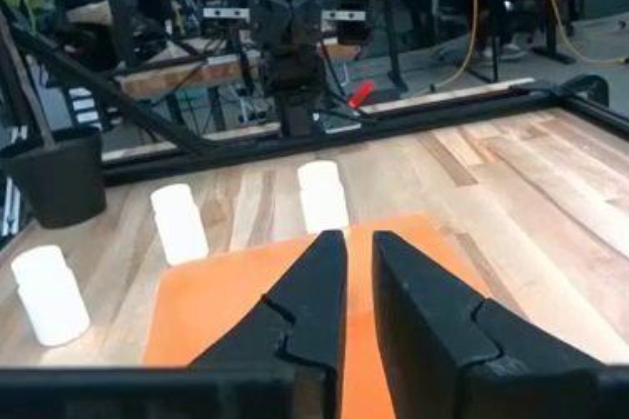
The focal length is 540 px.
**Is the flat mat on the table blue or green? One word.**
Orange

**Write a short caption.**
A black gripper reaches over a wooden table with an orange mat and white bottle-shaped containers.

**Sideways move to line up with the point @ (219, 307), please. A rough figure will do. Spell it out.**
seventy-five millimetres to the left

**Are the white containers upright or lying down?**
Standing upright

